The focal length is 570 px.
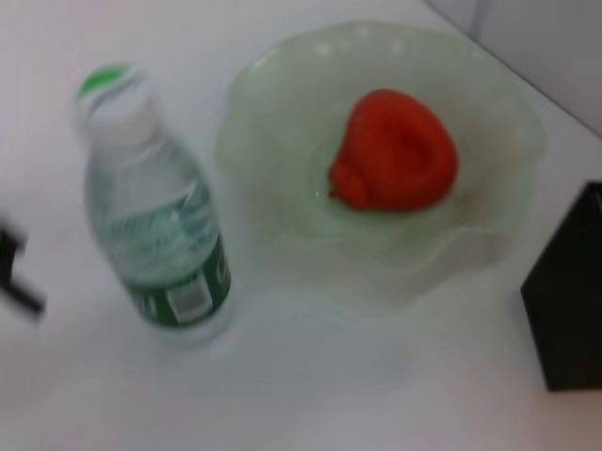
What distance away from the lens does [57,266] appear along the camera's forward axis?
0.39m

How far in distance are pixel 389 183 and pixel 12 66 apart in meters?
0.35

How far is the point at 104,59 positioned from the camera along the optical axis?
501 millimetres

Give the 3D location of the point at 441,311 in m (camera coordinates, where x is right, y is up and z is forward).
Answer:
(0.086, -0.054, 0.364)

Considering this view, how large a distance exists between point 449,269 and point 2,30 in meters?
0.45

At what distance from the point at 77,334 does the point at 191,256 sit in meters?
0.12

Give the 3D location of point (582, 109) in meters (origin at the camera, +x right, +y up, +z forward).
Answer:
(0.215, 0.092, 0.450)

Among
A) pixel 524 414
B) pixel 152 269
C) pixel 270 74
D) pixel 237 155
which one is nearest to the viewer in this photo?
pixel 152 269

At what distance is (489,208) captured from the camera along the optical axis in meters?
0.37

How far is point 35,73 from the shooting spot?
490 mm

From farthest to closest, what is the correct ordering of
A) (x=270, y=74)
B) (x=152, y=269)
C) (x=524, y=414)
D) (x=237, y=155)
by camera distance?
(x=270, y=74) > (x=237, y=155) > (x=524, y=414) > (x=152, y=269)

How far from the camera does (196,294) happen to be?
0.31 meters

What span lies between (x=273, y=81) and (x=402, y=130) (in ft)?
0.36

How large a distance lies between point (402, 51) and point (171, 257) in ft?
0.85

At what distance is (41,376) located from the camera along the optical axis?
0.34 meters

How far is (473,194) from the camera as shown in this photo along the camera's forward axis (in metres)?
0.40

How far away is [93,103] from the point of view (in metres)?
0.22

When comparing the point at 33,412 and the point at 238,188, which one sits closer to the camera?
the point at 33,412

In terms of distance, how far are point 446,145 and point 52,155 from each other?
11.57 inches

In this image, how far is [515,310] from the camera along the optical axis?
364mm

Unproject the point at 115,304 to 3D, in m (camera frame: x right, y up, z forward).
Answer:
(-0.124, -0.050, 0.370)
